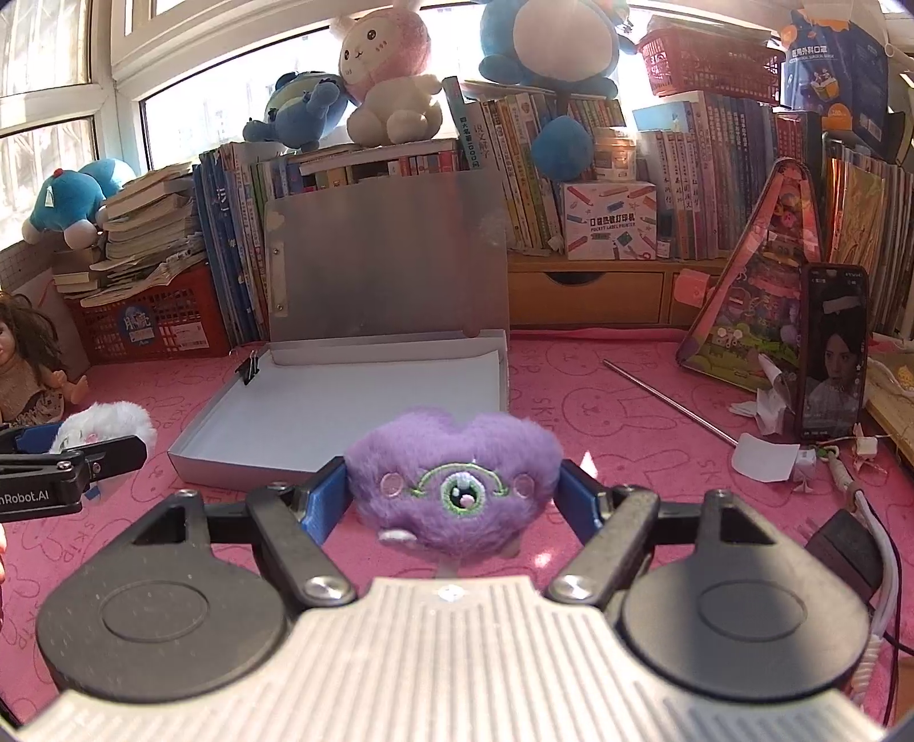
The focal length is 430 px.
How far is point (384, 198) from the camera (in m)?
0.49
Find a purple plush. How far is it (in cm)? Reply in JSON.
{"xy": [436, 485], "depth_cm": 11.5}
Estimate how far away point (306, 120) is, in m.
0.49
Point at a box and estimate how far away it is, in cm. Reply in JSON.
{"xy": [610, 220], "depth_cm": 47.6}
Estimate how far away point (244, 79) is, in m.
0.60
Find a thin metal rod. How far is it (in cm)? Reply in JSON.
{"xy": [712, 428], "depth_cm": 33.4}
